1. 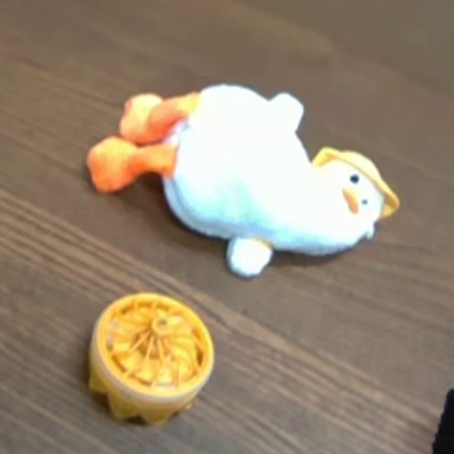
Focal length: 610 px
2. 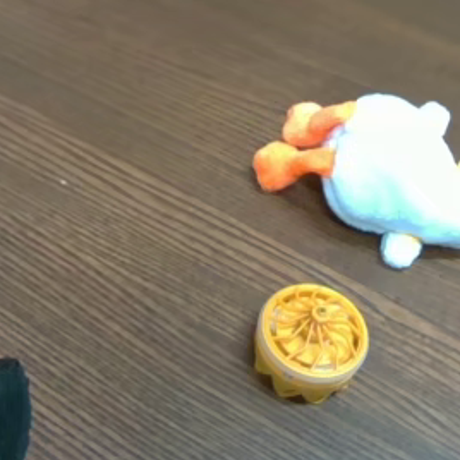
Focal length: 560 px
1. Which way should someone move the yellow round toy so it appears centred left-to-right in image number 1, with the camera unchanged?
right
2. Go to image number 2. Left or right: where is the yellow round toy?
right
